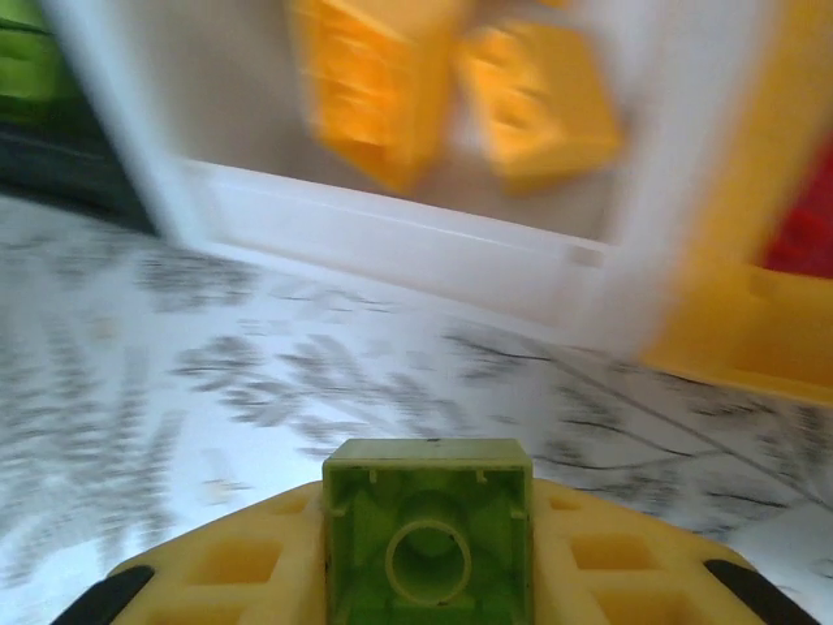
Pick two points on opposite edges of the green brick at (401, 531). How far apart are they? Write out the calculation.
Real size: about 3.1 cm
Edge pixels: (327, 531), (530, 531)
Apparent size = 530 - 327 = 203 px
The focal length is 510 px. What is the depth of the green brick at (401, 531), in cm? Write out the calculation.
Distance from the camera = focal length * real size / apparent size = 510 * 3.1 / 203 = 7.8 cm
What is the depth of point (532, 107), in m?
0.116
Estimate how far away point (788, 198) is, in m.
0.071
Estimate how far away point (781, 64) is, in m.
0.060
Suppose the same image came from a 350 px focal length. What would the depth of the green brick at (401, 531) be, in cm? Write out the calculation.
Distance from the camera = focal length * real size / apparent size = 350 * 3.1 / 203 = 5.3 cm
